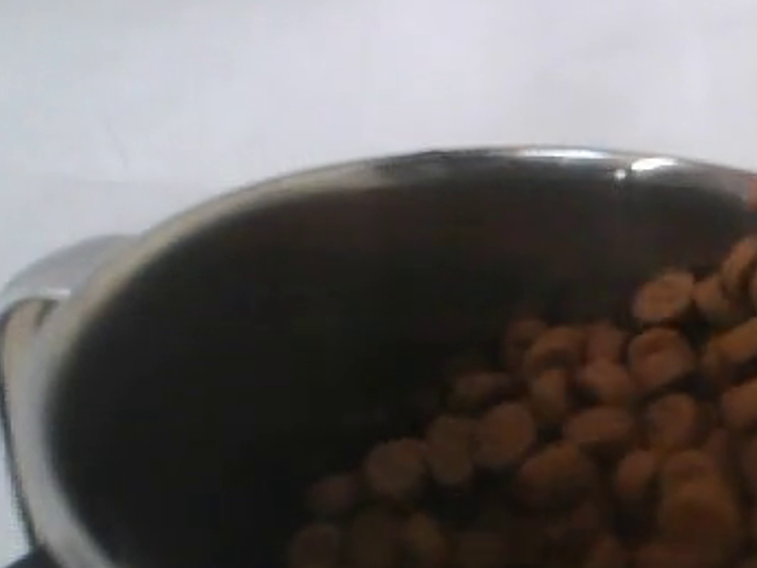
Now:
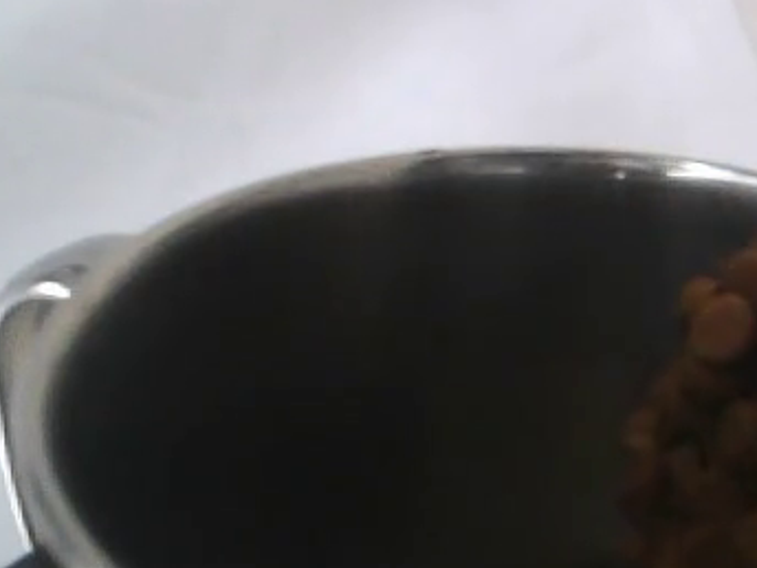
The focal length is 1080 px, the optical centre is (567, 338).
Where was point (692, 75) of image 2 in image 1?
[693, 116]
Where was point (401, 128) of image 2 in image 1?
[413, 41]
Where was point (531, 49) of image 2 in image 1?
[563, 24]
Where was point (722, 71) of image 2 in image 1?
[721, 125]
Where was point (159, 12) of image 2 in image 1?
out of view
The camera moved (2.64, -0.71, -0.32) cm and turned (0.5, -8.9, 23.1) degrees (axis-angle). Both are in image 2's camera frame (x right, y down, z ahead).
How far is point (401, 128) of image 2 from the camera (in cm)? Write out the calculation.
Match in image 1: (413, 41)
Lens distortion: small
With the camera's turn undone = (413, 41) rotated by (-0.5, 8.9, -23.1) degrees = (478, 106)
Parallax in x = 478 - 401 = 77 px
Pixels from centre = 478 - 567 = -89 px
Depth = (focal length * move right - pixels from centre * move ahead) / parallax = (1080 * 2.64 - (-89) * (-0.32)) / 77 = (2851.2 - 28.48) / 77 = 2822.72 / 77 = 36.7 cm
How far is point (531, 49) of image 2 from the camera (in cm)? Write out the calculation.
Match in image 1: (563, 24)
Lens distortion: small
With the camera's turn undone = (563, 24) rotated by (-0.5, 8.9, -23.1) degrees = (605, 27)
Parallax in x = 605 - 531 = 74 px
Pixels from centre = 605 - 567 = 38 px
Depth = (focal length * move right - pixels from centre * move ahead) / parallax = (1080 * 2.64 - 38 * (-0.32)) / 74 = (2851.2 - (-12.16)) / 74 = 2863.36 / 74 = 38.7 cm
